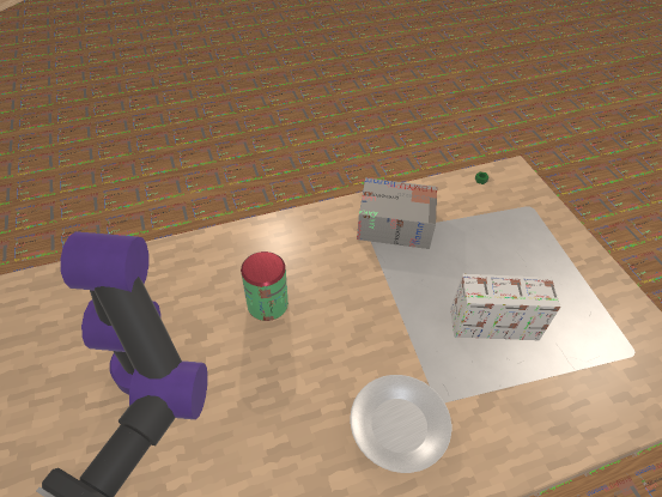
[request] camera to the box @ (503, 307) longer than camera to the point at (370, 199)?
[reply] no
[request] how much further back is the point at (477, 333) compared to the point at (162, 367)
Give it in inches. Digits only.
[reply] 8.4
[request] In this picture, how far from the camera is the plate @ (400, 423) in inches? Digits only.
[reply] 31.3
[request] Estimate how far from the lens the can @ (265, 285) is. Give it in inches. Digits only.
[reply] 32.9
[request] What depth would a depth sensor at the camera report for the point at (508, 109) in inches? Digits only.
[reply] 99.5
